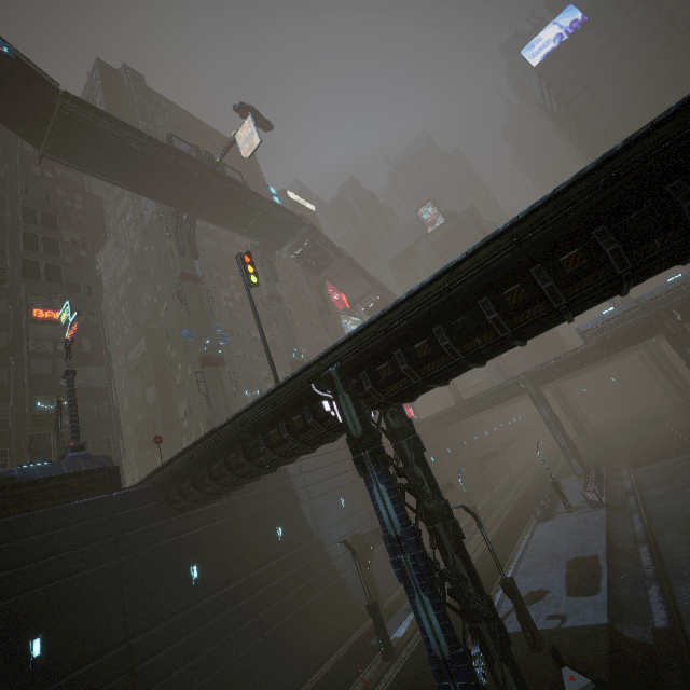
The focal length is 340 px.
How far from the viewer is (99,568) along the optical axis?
14.5 meters

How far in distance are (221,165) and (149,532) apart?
33.3 m

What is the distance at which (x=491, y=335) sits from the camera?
347 inches

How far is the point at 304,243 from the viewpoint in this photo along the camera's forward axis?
148 ft

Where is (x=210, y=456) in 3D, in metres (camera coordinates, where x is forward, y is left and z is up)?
(14.77, 5.75, -4.78)

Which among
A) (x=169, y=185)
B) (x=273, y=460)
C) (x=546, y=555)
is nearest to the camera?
(x=273, y=460)

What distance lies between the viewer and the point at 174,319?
3738 centimetres

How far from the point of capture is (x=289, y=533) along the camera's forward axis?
2219 centimetres

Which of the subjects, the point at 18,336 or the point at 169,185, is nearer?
the point at 18,336

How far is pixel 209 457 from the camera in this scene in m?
14.8

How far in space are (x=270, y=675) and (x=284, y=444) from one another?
13.8 metres

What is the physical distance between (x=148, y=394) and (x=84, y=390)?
8.93 m

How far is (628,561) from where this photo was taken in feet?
62.1

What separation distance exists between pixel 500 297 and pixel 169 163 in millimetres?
32589

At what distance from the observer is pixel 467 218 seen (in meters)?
70.1

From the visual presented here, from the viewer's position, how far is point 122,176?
1169 inches

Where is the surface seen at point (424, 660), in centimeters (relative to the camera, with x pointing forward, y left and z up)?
(1602, -368, -1464)

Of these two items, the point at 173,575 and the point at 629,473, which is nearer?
the point at 173,575

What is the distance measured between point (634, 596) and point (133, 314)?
52.0 meters

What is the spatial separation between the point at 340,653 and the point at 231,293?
130ft

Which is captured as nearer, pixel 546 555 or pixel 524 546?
pixel 546 555

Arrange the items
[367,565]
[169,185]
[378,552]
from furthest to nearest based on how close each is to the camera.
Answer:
[169,185]
[378,552]
[367,565]

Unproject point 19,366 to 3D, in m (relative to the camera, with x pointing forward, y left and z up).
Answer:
(25.08, 23.63, -1.53)
